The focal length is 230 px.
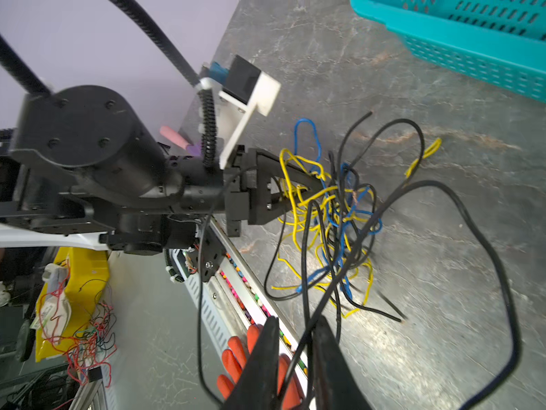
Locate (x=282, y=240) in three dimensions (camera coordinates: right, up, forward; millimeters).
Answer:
(17, -48, 343)

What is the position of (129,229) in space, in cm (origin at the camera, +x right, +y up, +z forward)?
(-20.2, -3.1, 35.3)

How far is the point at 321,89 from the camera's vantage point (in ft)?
1.109

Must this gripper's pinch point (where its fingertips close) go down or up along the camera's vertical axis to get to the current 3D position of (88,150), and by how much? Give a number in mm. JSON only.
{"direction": "up", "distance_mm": 79}

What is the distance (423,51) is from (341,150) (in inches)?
5.14

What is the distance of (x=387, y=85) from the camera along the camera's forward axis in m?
0.274

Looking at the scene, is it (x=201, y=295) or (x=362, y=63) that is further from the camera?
(x=201, y=295)

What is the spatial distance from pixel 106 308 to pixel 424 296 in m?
0.764

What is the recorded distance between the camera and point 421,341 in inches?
8.53

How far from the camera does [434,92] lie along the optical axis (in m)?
0.238

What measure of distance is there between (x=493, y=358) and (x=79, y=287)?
837mm

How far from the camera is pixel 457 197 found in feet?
0.695

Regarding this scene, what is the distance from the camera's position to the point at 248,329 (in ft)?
1.128

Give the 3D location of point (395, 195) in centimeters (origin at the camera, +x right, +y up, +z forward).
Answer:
(13.6, 1.0, 24.2)

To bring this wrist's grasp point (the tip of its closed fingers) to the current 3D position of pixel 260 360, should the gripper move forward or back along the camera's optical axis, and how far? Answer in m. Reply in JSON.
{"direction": "back", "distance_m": 0.023}

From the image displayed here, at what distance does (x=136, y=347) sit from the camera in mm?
554

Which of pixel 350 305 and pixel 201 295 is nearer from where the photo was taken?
pixel 350 305

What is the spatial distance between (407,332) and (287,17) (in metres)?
0.498

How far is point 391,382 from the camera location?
229mm

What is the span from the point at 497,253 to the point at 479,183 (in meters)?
0.062

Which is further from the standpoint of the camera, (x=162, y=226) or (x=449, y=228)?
(x=162, y=226)

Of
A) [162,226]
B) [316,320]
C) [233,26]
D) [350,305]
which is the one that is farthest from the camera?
[233,26]

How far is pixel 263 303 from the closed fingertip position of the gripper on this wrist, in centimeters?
27.7

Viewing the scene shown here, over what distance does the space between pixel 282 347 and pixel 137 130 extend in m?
0.296

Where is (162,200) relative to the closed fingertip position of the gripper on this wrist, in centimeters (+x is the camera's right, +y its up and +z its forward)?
(-10.6, 5.1, 12.3)

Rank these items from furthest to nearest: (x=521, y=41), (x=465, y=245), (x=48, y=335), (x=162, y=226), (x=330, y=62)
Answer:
(x=48, y=335), (x=162, y=226), (x=330, y=62), (x=465, y=245), (x=521, y=41)

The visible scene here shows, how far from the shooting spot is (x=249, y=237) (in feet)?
1.272
